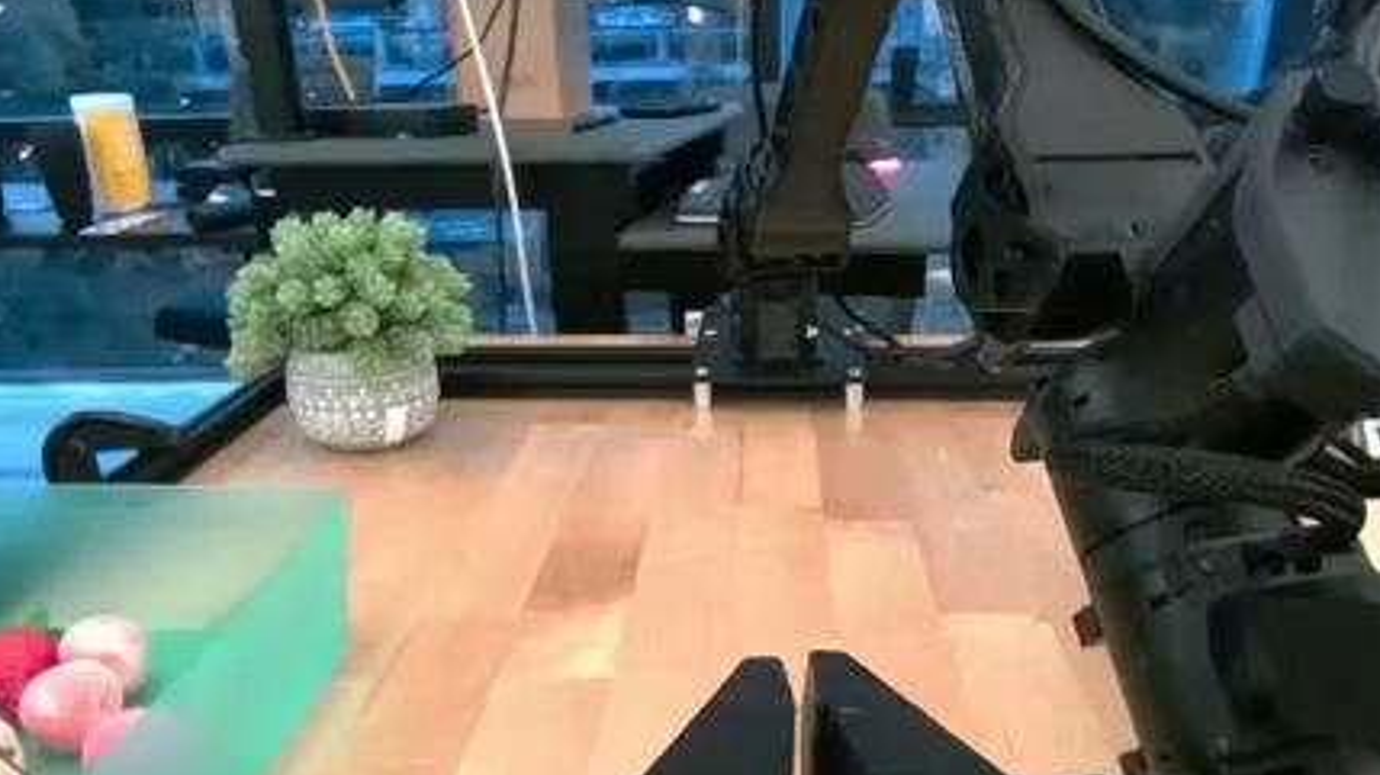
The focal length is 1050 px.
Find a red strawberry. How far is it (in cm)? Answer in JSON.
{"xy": [17, 654], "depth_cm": 40.0}
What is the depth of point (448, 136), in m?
1.168
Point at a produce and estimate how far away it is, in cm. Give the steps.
Pixel: (107, 641)
Edges: (69, 627), (145, 663)
Size in the image = √((145 − 69)² + (663 − 627)²) = 84 px
True size ≈ 3.3 cm
Depth = focal length × true size / size in the image = 1050 × 3.3 / 84 = 41.2 cm
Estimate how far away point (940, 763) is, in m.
0.078
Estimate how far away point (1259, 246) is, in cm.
21.5
